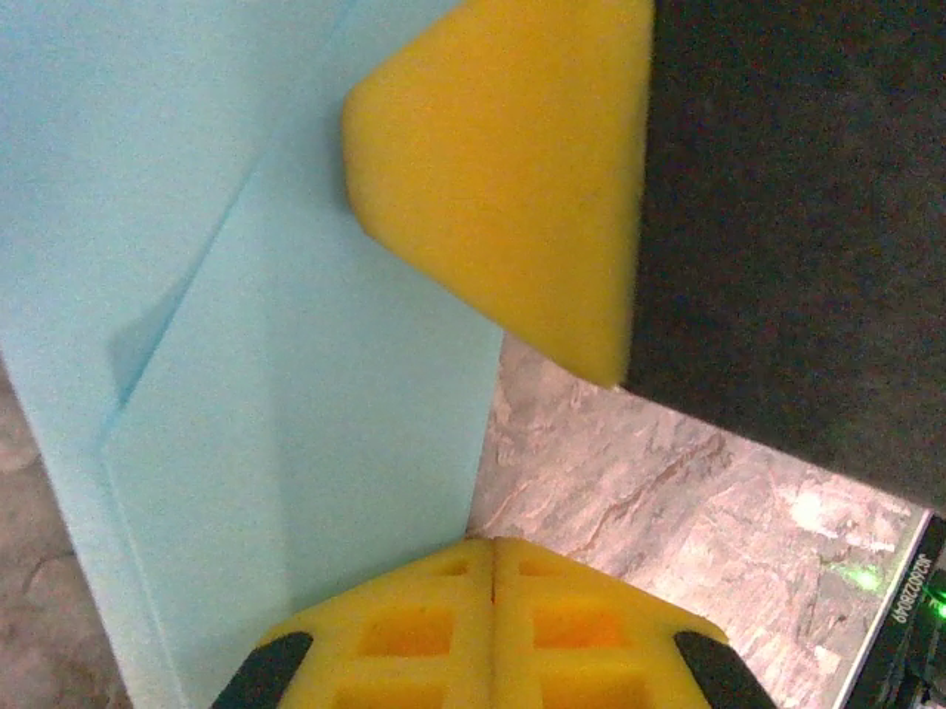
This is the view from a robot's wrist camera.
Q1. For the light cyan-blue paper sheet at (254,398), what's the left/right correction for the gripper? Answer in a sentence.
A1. To be in line with the light cyan-blue paper sheet, the fingertips should slide 27 mm to the left.

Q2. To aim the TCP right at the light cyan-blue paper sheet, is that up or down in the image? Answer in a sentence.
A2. In the wrist camera image, pointing straight at the light cyan-blue paper sheet requires the gripper to move up.

